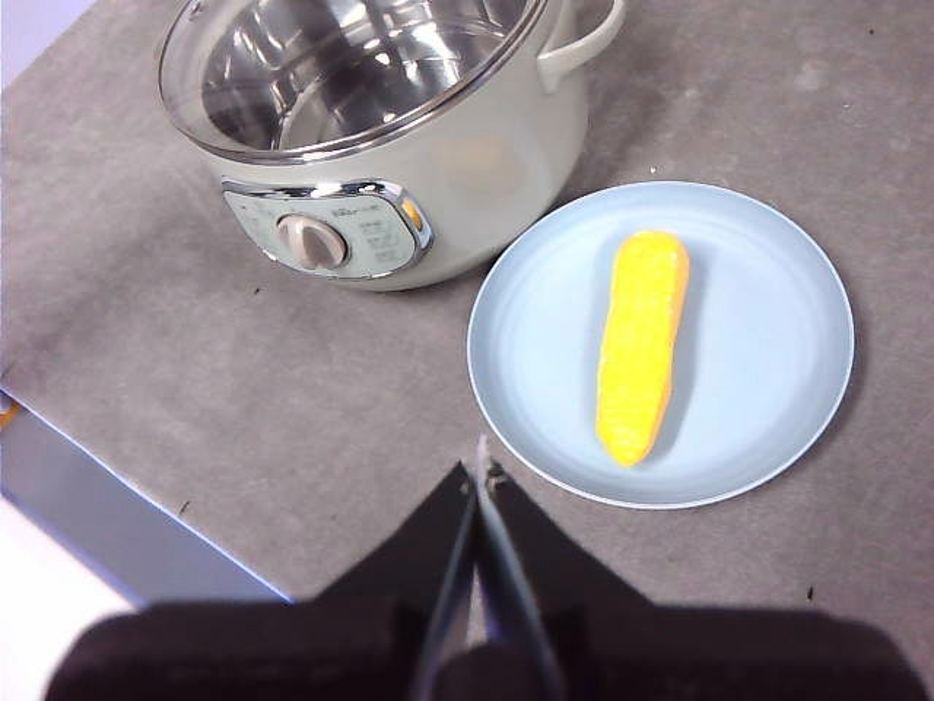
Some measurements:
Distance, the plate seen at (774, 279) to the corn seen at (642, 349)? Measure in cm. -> 9.6 centimeters
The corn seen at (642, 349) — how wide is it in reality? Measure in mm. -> 36 millimeters
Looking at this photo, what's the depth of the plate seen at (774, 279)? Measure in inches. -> 14.5 inches
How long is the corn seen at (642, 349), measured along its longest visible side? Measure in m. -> 0.131 meters
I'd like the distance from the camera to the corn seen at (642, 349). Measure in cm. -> 33.6 centimeters
